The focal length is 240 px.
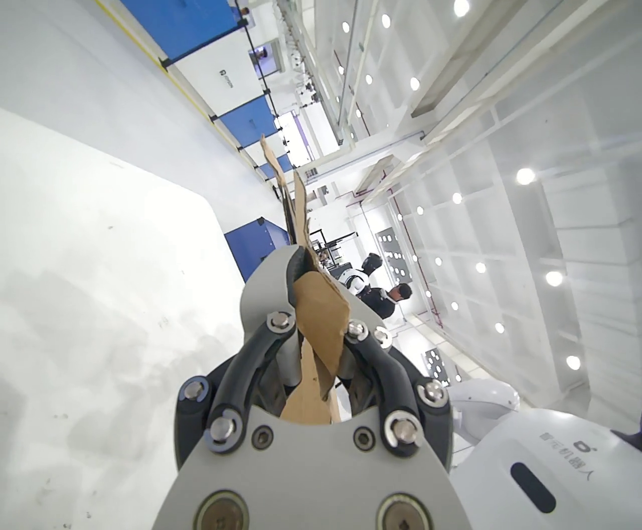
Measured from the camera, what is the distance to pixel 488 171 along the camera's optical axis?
4.51 metres

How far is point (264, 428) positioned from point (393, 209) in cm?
830.0

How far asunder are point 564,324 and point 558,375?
1.24m

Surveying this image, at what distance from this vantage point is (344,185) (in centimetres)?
731.4

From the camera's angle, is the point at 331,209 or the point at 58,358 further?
the point at 331,209

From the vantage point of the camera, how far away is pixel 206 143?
10.601 ft

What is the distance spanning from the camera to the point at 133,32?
7.024 feet

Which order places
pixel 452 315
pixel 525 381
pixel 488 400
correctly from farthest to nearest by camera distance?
pixel 452 315 > pixel 525 381 > pixel 488 400

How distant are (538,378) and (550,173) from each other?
4.29 metres

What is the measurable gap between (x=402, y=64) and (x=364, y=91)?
1.78 metres

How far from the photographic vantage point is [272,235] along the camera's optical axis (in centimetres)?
90.3

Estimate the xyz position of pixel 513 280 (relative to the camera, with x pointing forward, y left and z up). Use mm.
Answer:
(4838, -4187, -180)

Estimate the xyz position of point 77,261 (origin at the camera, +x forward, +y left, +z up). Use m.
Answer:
(0.283, 0.292, 0.012)

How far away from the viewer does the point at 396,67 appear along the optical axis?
5010 mm

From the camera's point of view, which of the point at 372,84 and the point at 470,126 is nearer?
the point at 470,126

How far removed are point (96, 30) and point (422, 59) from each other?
4939mm

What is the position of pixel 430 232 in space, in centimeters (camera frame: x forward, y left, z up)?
(698.9, -345.4, 115.5)

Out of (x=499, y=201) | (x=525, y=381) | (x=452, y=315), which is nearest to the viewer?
(x=499, y=201)

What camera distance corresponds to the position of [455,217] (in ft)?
19.06

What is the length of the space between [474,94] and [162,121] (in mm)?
4679

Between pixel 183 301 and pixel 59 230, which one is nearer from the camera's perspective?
pixel 59 230

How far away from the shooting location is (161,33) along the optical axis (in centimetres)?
233.8

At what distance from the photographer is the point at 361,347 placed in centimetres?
8.4
